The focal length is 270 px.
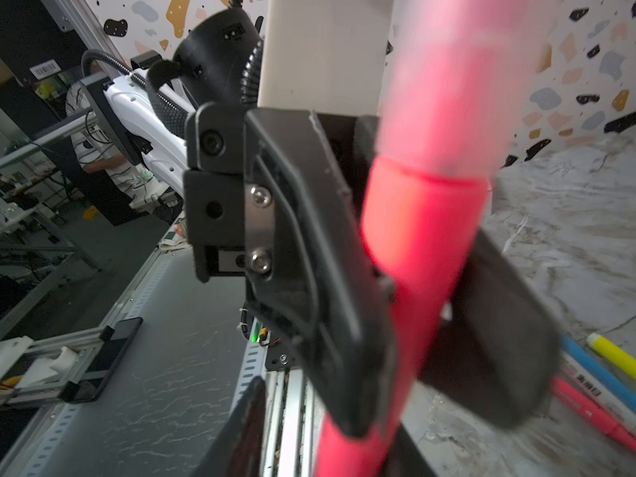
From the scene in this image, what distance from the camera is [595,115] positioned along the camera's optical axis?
0.56 metres

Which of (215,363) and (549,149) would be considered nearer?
(215,363)

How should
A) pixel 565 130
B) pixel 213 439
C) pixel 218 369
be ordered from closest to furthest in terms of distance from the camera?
pixel 213 439 → pixel 218 369 → pixel 565 130

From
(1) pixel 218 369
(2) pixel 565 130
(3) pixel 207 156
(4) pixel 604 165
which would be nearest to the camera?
(3) pixel 207 156

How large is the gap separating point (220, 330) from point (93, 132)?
23.32 inches

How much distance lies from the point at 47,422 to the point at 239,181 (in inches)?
27.34

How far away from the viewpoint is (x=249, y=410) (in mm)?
76

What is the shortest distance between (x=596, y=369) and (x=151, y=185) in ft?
4.60

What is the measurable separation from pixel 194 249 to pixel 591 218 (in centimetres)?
54.9

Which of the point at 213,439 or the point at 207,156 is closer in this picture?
the point at 207,156

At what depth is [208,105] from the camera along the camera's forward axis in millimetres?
86

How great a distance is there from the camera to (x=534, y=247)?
40.6 cm

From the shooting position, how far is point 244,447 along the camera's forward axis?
2.65 inches

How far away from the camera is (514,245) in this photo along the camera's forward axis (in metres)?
0.42

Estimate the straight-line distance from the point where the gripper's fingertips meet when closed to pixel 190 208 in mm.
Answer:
76

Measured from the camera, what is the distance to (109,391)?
1.598 feet

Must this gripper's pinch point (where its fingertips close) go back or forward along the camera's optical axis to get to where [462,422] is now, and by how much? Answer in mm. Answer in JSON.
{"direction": "forward", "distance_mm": 192}

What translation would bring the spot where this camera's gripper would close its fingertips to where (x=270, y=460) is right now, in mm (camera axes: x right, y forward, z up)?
(-56, 226, -199)

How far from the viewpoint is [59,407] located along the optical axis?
501 mm

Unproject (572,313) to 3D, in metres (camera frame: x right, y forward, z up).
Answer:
(0.304, 0.326, -0.084)

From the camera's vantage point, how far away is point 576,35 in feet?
1.58

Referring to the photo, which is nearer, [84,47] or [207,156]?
[207,156]

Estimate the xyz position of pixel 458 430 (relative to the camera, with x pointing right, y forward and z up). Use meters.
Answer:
(0.147, 0.284, -0.187)

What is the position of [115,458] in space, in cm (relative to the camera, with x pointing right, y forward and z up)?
(-29.8, 38.8, -30.1)

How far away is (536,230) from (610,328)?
161 millimetres

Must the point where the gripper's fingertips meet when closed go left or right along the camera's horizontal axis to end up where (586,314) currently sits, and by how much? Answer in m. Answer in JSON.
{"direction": "right", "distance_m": 0.316}

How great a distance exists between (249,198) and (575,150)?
688 millimetres
